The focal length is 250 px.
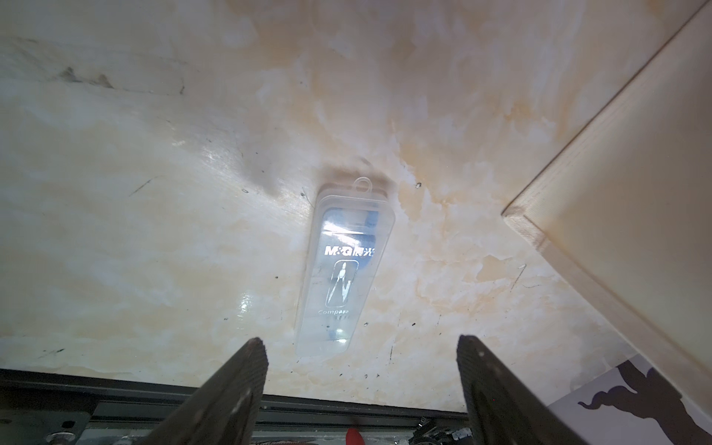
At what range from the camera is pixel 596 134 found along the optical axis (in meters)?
0.151

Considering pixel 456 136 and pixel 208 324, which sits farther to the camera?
pixel 208 324

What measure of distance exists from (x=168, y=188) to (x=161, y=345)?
4.56 inches

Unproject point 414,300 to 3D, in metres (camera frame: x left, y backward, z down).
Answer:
(-0.047, -0.204, 0.065)

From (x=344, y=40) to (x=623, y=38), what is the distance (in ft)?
0.468

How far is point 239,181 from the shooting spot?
11.7 centimetres

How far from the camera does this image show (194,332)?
0.544 ft

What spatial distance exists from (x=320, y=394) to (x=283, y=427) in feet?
0.210

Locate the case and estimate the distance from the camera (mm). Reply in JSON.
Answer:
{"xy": [343, 265], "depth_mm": 144}

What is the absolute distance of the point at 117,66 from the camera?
86 mm

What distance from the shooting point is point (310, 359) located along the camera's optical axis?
21.6cm

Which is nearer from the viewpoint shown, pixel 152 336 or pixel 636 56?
pixel 636 56

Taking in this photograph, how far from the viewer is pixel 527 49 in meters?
0.115

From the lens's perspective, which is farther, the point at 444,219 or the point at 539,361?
the point at 539,361

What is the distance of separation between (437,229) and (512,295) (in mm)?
137

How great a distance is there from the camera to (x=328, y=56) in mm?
99

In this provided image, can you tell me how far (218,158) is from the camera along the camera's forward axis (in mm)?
109

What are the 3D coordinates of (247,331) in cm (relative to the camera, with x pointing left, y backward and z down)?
(7.8, -17.7, 7.8)
